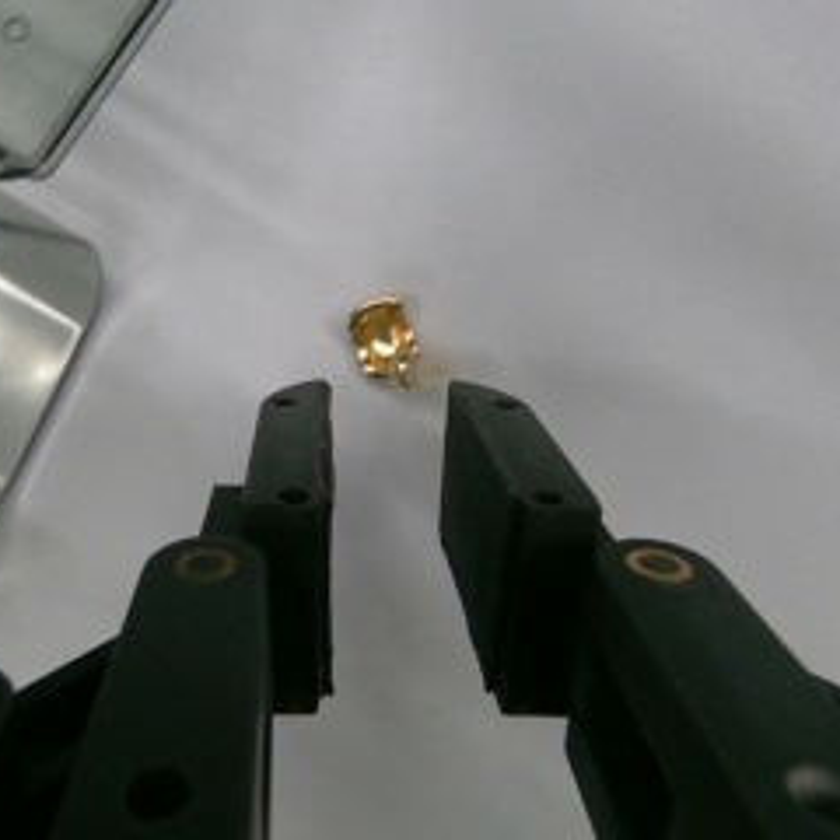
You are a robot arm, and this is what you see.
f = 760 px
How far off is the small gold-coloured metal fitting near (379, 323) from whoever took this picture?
12 cm
